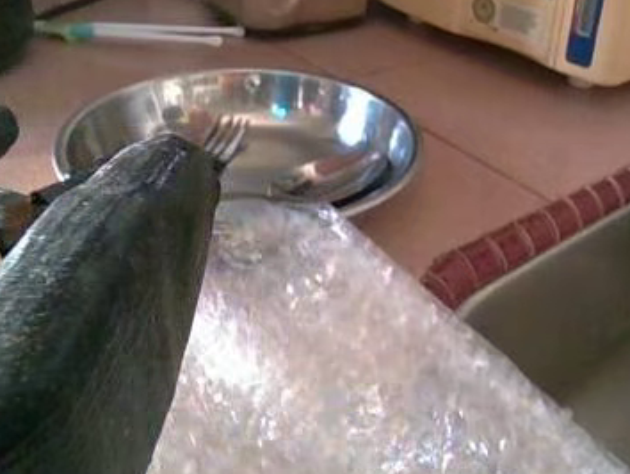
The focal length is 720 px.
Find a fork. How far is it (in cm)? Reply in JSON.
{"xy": [223, 141], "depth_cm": 37.8}
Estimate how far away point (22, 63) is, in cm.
46.9
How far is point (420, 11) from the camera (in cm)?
54.6
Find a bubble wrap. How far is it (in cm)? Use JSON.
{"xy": [351, 439], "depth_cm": 18.4}
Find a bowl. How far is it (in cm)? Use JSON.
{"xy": [306, 118], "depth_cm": 38.7}
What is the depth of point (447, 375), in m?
0.194
